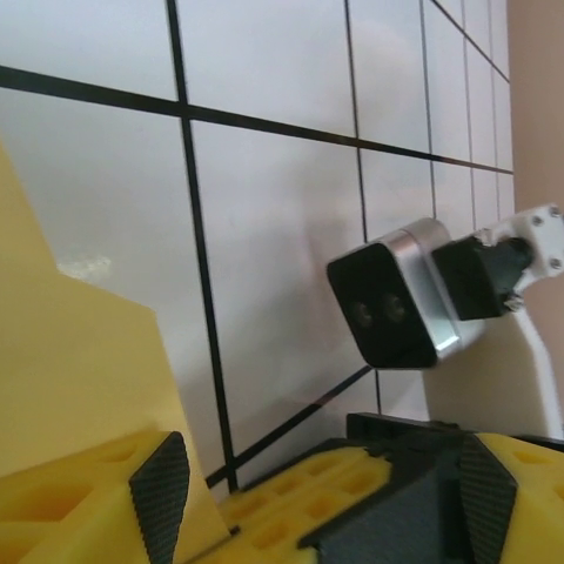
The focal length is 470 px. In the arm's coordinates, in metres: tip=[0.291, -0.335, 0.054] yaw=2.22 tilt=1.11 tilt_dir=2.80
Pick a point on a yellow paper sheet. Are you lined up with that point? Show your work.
Yellow paper sheet: at (56, 370)
Where the gripper would land, going straight down: (182, 428)
Error right in the image ≈ -0.031 m
Error up in the image ≈ 0.017 m
Image right, in the arm's axes = (cos(yaw), sin(yaw)) = (cos(2.22), sin(2.22)) = (-0.605, 0.797)
Image up, in the arm's axes = (-sin(yaw), cos(yaw)) = (-0.797, -0.605)
Move = error right × image right + error up × image up = -0.031 × (-0.605, 0.797) + 0.017 × (-0.797, -0.605) = (0.005, -0.035) m
New position = tip + move = (0.291, -0.335) + (0.005, -0.035) = (0.296, -0.370) m
Length of the move = √(0.005² + (-0.035)²) = 0.035 m
Lined up (within 0.02 m)? 0.035 ≥ 0.02, so no
